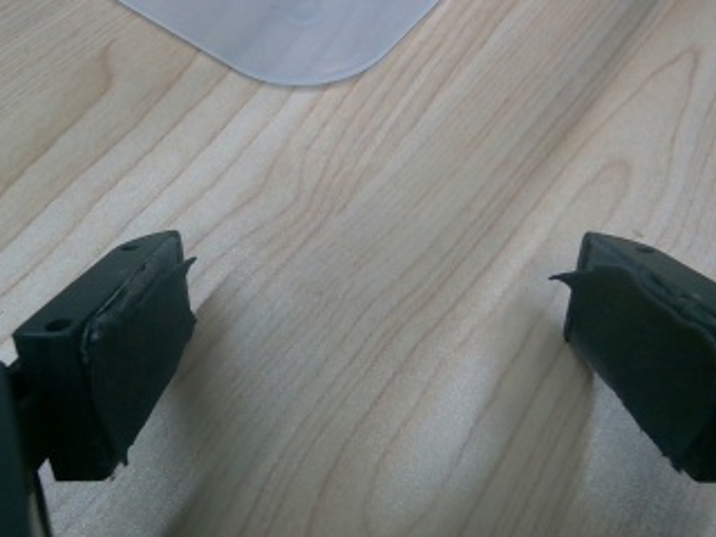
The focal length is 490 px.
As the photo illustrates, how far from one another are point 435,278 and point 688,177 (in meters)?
0.069

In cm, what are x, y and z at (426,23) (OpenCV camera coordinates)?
(1.9, -7.0, 13.9)

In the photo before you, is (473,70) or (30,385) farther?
(473,70)

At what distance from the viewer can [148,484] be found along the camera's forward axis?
87 mm

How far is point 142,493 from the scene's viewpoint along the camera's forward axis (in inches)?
3.40

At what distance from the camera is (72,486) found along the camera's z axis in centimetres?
8.6

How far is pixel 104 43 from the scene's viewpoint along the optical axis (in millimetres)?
132

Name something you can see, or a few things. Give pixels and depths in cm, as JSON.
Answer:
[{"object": "box", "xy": [283, 39], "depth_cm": 13.5}]

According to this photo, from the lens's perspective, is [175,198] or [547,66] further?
[547,66]

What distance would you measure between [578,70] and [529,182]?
42mm

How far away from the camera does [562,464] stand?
0.092 metres

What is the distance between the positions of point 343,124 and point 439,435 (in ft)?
0.253

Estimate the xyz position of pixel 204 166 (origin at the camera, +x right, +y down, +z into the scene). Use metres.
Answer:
(-0.037, -0.025, 0.116)

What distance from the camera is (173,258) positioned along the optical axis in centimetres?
8.7

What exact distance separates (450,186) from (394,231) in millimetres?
19

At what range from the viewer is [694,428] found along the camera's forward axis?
6.7cm

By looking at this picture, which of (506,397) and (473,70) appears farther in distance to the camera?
(473,70)

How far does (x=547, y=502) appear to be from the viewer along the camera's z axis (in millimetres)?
89
